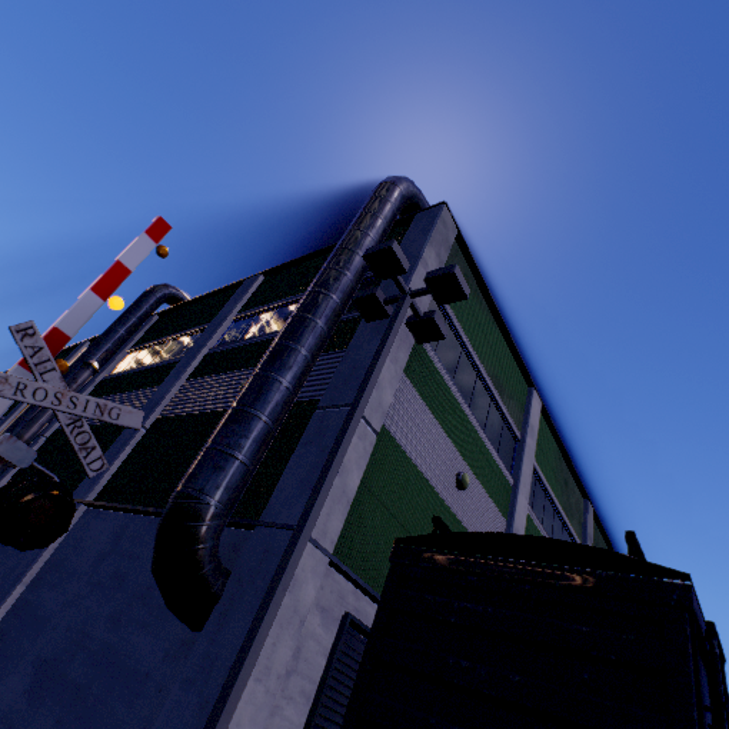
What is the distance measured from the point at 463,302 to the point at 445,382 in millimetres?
2983

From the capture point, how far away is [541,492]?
57.2ft

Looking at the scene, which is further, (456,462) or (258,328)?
(258,328)

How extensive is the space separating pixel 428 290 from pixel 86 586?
9.26 m

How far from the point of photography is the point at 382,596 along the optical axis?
5406 millimetres

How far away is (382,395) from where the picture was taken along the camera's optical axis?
940 centimetres

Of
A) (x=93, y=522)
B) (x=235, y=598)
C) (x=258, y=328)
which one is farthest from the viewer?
(x=258, y=328)

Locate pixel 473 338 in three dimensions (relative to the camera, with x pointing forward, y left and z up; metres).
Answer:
(14.02, -3.35, 0.81)

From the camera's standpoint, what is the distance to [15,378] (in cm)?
498

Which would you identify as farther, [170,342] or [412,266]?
[170,342]

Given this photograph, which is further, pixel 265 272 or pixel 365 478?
pixel 265 272

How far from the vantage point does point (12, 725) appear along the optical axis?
7642 mm

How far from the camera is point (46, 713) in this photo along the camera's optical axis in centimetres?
741

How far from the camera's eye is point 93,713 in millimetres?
6894

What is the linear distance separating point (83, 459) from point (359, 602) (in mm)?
5406

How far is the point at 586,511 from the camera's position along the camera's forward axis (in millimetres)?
21230

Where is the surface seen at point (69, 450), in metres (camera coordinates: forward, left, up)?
(15.79, 10.30, -3.02)

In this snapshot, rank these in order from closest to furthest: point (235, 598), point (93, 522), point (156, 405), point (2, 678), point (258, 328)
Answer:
point (235, 598)
point (2, 678)
point (93, 522)
point (156, 405)
point (258, 328)

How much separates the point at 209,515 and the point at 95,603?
4149 millimetres

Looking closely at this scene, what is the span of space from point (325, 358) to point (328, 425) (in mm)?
2649

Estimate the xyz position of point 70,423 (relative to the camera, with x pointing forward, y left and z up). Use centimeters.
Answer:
(540, 350, -71)

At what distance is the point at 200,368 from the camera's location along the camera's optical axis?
48.3ft

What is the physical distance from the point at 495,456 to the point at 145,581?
9949 mm
